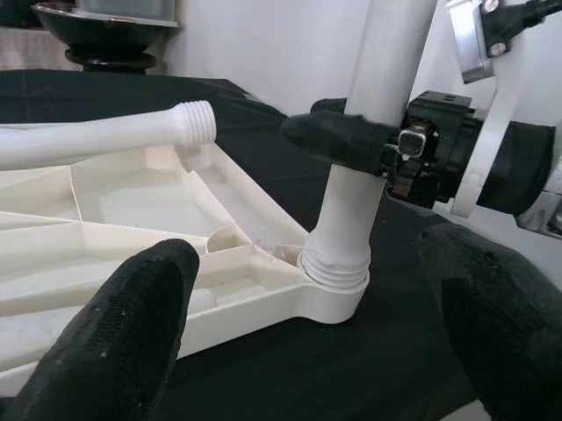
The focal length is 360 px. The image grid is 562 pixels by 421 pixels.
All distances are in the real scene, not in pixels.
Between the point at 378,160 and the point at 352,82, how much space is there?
0.05m

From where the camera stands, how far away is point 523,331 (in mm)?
62

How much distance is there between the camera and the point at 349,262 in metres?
0.25

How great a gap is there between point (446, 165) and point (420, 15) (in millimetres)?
76

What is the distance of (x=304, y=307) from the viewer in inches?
10.22

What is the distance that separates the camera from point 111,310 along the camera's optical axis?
0.212ft

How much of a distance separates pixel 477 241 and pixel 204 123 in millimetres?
382

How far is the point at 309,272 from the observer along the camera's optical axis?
25.9 centimetres

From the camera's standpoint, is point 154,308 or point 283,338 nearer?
point 154,308

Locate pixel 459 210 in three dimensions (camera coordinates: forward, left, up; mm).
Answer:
(176, -89, 0)

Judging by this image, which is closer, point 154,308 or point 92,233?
point 154,308

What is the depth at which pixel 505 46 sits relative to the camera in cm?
15.5

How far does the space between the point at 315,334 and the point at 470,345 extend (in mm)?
189

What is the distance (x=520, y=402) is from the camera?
0.202ft

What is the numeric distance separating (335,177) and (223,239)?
0.383 ft

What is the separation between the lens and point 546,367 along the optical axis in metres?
0.06

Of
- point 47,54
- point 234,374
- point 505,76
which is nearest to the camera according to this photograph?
point 505,76

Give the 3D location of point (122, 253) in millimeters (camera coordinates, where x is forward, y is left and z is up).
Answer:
(278, 124, -33)

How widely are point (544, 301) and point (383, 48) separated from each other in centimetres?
15.9

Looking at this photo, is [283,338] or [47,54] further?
[47,54]

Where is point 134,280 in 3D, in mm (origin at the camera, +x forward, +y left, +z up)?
(72, 30, -14)

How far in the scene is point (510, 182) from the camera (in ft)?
0.56

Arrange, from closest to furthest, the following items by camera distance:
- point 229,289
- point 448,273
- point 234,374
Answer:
point 448,273 → point 234,374 → point 229,289
